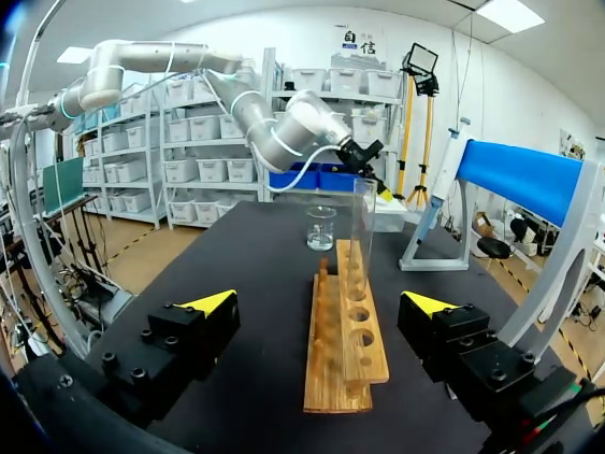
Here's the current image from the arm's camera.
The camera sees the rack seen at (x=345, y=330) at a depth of 185 millimeters.
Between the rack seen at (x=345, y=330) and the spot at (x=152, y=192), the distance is 2734 millimeters.
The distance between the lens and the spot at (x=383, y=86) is 1531 millimeters.
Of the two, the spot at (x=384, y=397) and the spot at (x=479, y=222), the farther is the spot at (x=479, y=222).
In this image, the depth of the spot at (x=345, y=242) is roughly 344 millimeters.
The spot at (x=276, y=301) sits 342 millimeters from the camera.
